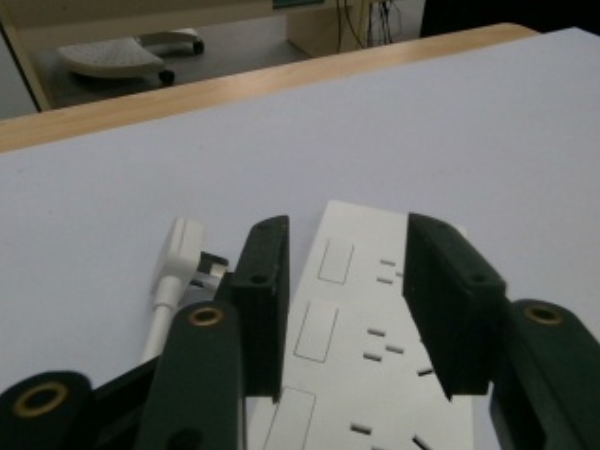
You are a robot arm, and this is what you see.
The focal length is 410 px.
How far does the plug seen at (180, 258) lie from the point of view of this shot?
0.203 m.
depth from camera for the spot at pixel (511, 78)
0.450 m.
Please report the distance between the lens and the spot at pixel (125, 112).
0.393 m.
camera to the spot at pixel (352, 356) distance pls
0.179 m.
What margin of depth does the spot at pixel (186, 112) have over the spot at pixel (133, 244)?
0.114 m.
